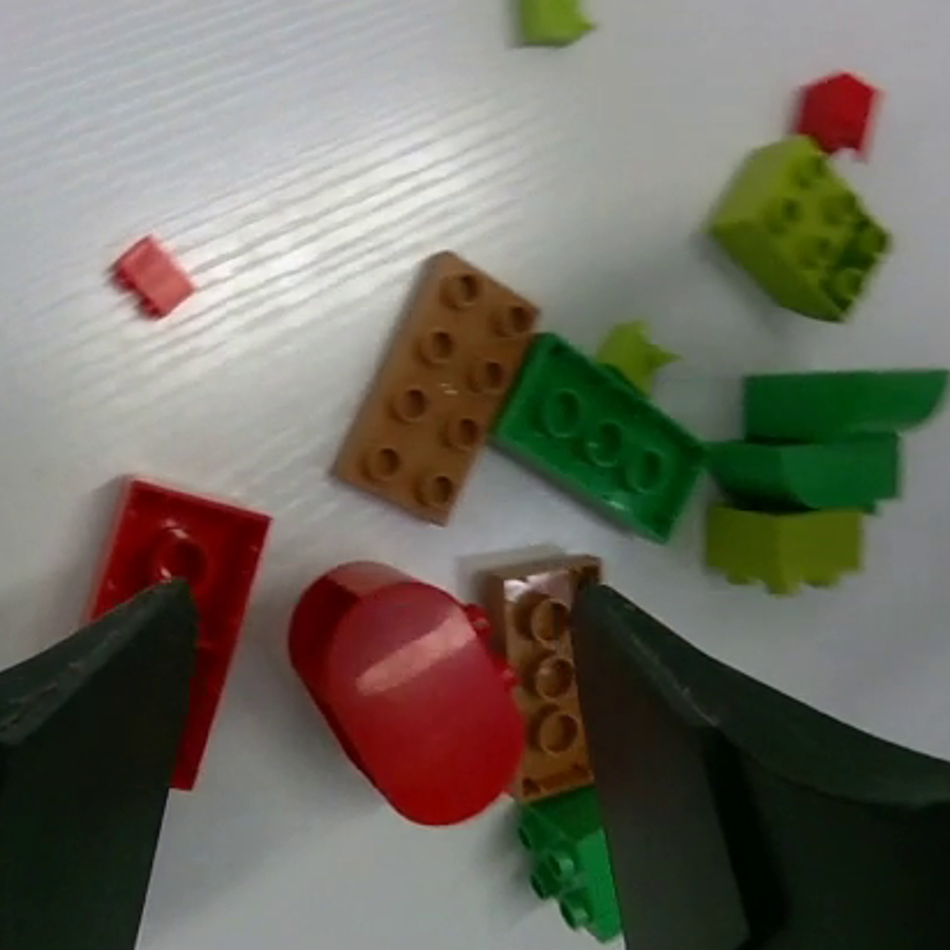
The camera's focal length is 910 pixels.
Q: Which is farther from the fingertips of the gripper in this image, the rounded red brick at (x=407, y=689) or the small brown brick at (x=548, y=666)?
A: the small brown brick
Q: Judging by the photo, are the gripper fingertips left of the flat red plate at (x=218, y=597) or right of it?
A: right
